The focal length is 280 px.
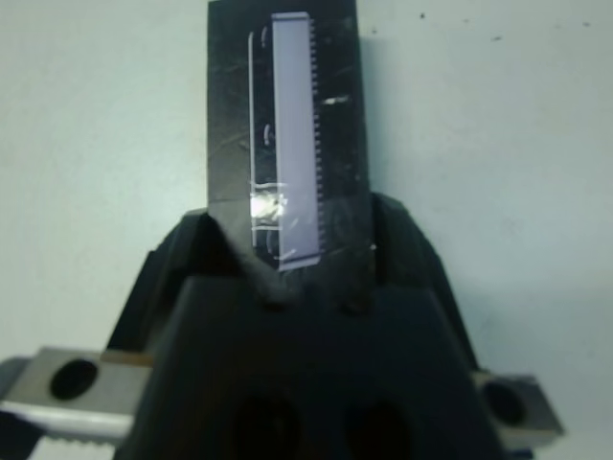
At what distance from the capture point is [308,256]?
0.09 m

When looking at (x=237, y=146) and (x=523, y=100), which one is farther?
(x=523, y=100)

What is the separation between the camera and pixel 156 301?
0.222 feet

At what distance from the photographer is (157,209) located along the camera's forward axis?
142mm

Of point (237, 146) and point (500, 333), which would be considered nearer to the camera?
point (237, 146)

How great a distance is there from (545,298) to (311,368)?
4.97 inches

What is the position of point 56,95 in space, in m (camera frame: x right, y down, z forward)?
(-0.133, -0.077, 0.158)

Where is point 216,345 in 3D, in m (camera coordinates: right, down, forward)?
(-0.012, 0.019, 0.048)

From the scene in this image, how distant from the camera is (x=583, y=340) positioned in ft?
0.37

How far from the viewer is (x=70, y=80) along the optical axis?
0.16 meters

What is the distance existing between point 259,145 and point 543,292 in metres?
0.13

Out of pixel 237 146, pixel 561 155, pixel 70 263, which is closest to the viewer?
pixel 237 146

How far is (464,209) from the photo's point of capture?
0.12m

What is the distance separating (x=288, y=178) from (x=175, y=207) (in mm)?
75

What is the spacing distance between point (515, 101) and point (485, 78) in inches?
0.66

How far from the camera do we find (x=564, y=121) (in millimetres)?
118

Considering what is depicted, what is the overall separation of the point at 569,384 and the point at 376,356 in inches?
5.06

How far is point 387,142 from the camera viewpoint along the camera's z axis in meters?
0.13

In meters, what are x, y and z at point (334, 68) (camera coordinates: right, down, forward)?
(0.015, -0.055, 0.095)

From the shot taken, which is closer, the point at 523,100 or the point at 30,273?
the point at 523,100

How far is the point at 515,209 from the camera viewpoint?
12.1cm

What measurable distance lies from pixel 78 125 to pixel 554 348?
0.25m

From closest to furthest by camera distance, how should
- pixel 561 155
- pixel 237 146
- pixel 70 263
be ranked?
pixel 237 146 → pixel 561 155 → pixel 70 263
